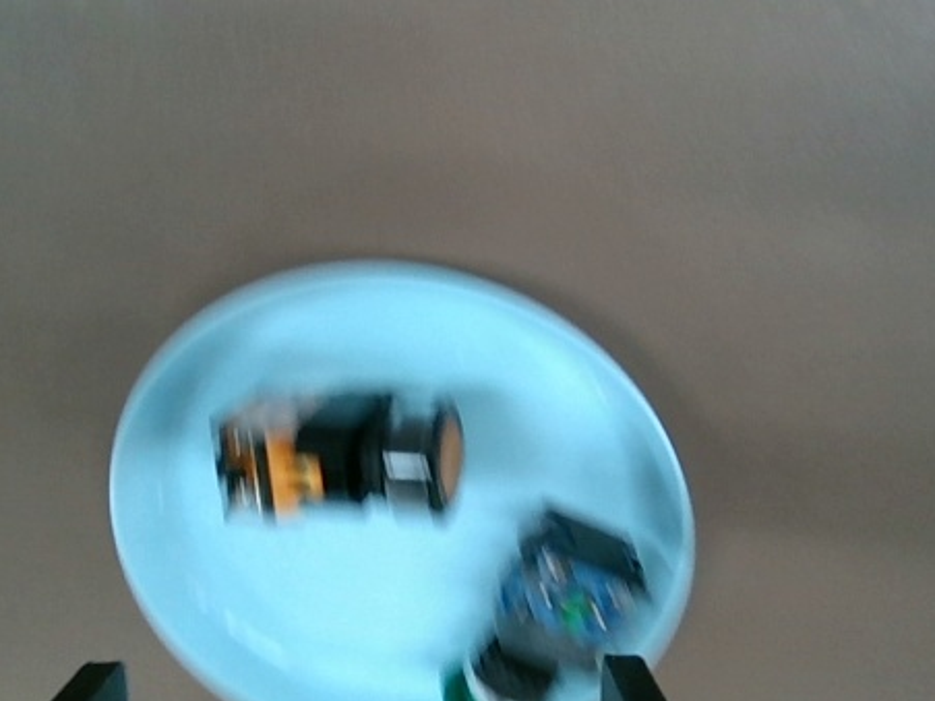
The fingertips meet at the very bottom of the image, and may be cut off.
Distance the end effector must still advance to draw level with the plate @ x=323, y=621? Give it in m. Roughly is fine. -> Roughly 0.12 m ahead of the tips.
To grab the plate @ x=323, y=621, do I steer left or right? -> That's left.
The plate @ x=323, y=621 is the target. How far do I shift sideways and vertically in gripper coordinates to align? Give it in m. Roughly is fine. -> You'd move 0.02 m to the left and 0.04 m down.
